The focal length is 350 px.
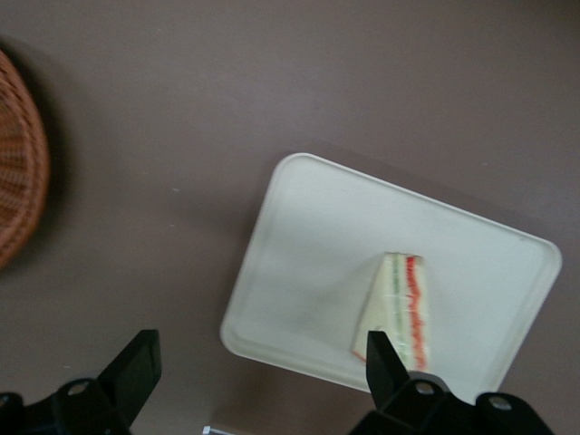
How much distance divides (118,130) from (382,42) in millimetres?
307

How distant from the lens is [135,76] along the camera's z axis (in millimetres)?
379

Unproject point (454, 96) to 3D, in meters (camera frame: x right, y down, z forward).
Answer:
(0.184, -0.143, 0.396)

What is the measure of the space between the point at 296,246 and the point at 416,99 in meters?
0.217

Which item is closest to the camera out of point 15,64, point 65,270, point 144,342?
point 144,342

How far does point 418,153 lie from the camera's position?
408 mm

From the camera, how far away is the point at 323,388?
46.6cm

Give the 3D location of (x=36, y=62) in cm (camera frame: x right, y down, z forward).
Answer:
(-27.1, -16.9, 37.1)

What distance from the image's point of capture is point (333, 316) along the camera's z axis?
445 millimetres

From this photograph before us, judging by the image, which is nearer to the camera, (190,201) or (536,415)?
(536,415)

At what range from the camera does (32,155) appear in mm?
337

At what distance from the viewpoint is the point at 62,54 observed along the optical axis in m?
0.371

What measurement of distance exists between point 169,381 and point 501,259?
0.453 metres

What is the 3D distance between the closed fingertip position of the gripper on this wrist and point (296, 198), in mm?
261

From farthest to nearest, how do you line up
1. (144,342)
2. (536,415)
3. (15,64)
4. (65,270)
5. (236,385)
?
(236,385), (65,270), (15,64), (144,342), (536,415)

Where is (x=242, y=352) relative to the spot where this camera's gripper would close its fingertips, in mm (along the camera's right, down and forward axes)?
(-51, 112, 281)

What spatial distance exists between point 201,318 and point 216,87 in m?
0.276

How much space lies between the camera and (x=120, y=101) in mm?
383

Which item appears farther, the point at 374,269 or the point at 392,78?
the point at 374,269

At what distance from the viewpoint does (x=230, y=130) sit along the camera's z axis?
395 mm

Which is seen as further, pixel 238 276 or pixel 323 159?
pixel 238 276

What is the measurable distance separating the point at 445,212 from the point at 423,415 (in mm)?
369

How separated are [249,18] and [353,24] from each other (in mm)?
112

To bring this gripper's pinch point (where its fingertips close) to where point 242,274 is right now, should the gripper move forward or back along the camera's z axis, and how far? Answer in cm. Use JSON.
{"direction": "forward", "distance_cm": 26.4}

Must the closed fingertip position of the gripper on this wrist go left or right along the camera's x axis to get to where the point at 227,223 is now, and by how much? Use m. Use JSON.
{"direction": "left", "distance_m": 0.065}

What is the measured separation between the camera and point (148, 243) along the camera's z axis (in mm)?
417

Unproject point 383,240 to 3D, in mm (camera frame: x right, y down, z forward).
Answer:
(111, 22, 427)
